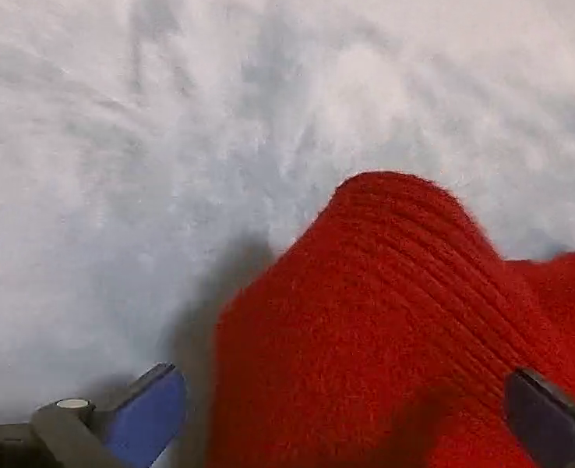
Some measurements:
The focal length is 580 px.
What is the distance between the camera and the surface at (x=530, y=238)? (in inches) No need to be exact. The surface at (x=530, y=238) has a depth from the camera of 13 in.
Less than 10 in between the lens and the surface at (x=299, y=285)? Yes
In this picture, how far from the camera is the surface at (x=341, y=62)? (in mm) The surface at (x=341, y=62) is at a depth of 334 mm.
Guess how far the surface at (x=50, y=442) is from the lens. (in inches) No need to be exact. The distance from the camera to the surface at (x=50, y=442) is 3 in.
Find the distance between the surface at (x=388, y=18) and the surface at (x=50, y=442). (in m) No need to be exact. Measured point to point, the surface at (x=388, y=18) and the surface at (x=50, y=442) are 0.38 m apart.
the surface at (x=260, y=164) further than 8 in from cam Yes
